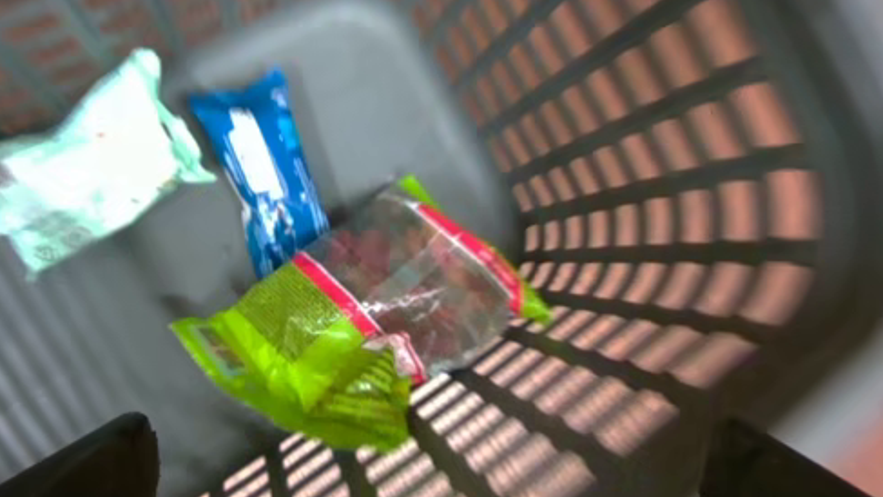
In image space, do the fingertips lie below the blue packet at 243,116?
Yes.
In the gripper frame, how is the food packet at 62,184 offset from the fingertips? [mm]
190 left; 38 down; 221 forward
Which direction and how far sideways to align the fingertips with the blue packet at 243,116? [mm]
102 left
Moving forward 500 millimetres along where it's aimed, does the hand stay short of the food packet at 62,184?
No.
